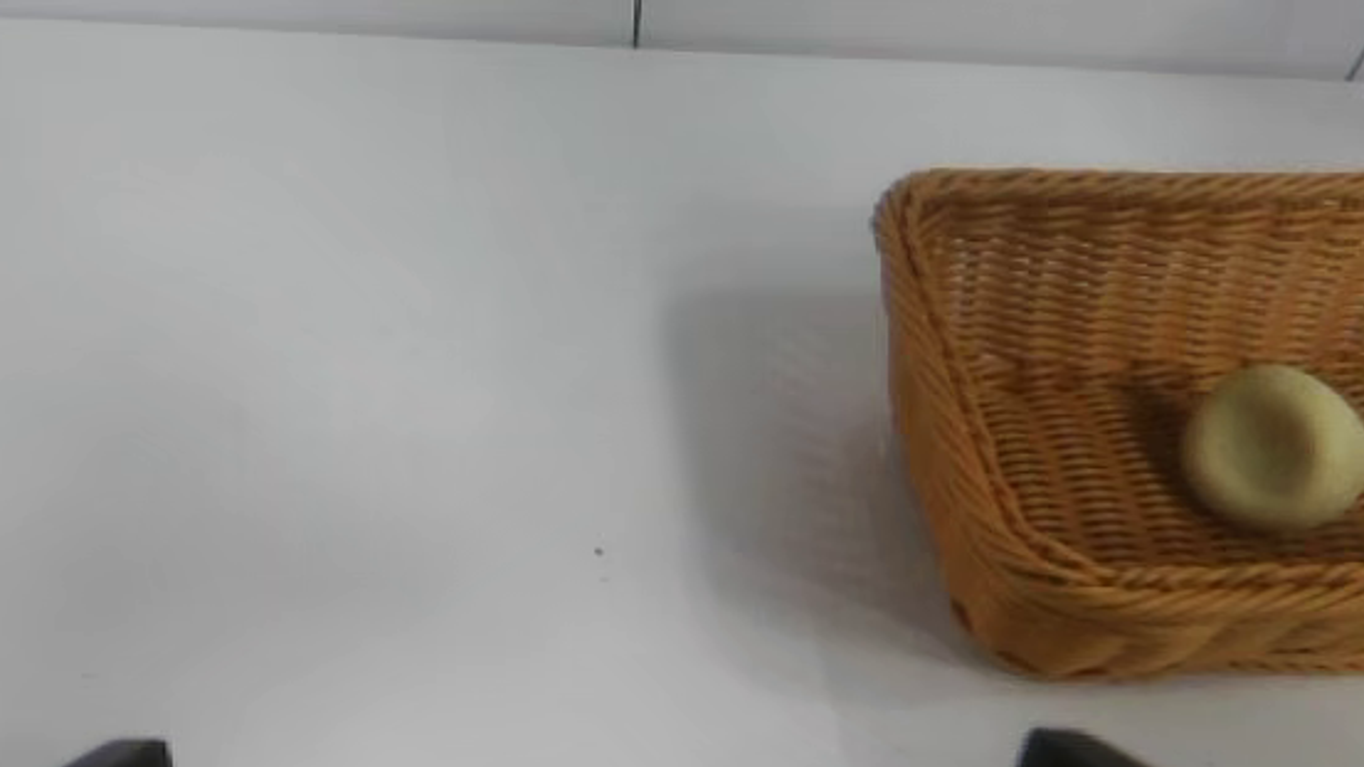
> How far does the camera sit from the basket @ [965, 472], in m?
Close to 0.375 meters.
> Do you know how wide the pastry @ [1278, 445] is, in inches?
2.4 inches, roughly.
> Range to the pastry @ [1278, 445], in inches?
17.6 inches.
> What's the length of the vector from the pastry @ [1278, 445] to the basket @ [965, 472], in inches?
It's about 5.8 inches.
